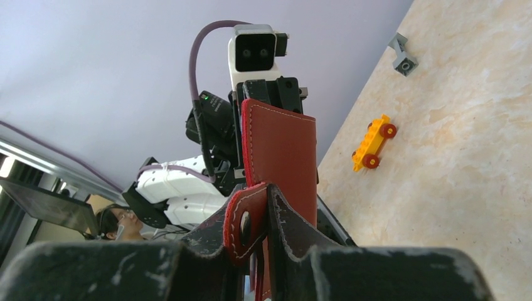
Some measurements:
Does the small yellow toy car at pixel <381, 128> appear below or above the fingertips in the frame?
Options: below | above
above
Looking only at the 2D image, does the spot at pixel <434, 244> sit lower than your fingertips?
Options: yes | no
yes
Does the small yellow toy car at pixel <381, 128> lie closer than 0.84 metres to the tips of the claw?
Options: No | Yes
Yes
